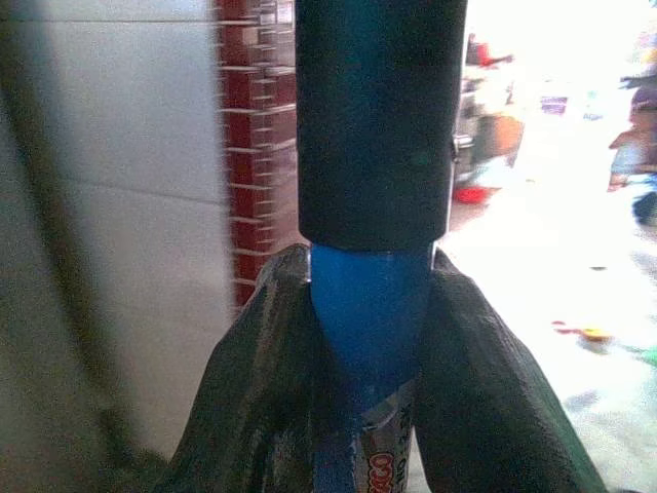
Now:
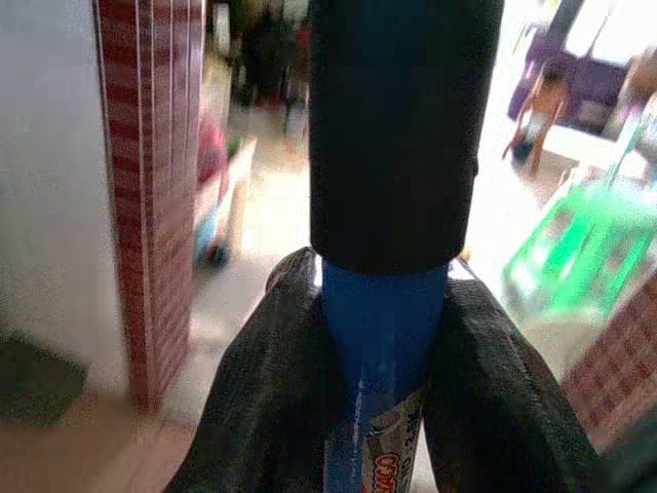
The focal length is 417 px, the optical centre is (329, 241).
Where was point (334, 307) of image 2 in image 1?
on the gripper
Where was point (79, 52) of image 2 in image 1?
[219, 205]
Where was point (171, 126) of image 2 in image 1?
hidden
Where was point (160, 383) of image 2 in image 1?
out of view
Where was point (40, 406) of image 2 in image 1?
out of view
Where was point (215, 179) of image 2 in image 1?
hidden
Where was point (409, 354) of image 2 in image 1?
on the gripper
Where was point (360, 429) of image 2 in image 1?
on the gripper
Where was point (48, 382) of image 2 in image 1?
out of view
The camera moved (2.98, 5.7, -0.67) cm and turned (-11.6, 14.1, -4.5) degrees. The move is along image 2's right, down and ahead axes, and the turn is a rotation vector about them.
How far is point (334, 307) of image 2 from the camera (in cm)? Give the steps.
In image 1: it moves with the camera, so can't triangulate
Depth ~ 6.7 cm
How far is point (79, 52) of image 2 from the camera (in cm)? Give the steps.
In image 1: (219, 205)
Lens distortion: small
Corrected for the turn = (219, 205) rotated by (11.6, -14.1, 4.5) degrees = (98, 94)
Shift in y = 94 - 52 = 42 px
Pixels from centre = 94 - 241 = -147 px
Depth = (focal length * move down - pixels from centre * move ahead) / shift = (417 * 5.7 - (-147) * (-0.67)) / 42 = (2376.9 - 98.49) / 42 = 2278.41 / 42 = 54.2 cm
